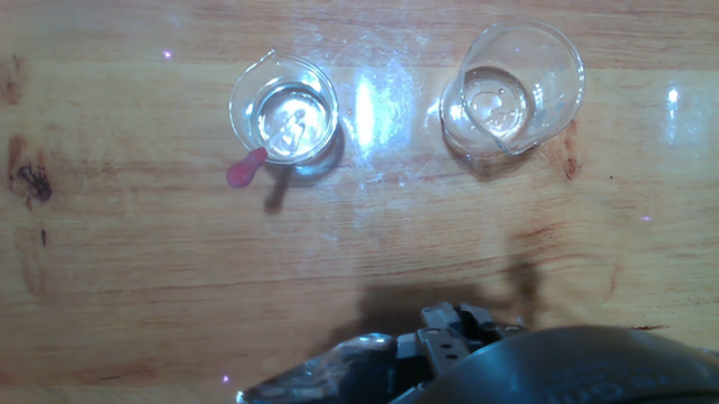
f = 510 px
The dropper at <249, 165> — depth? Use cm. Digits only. 30.7
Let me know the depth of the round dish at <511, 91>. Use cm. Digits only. 42.1
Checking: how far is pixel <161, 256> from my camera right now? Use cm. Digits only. 42.7
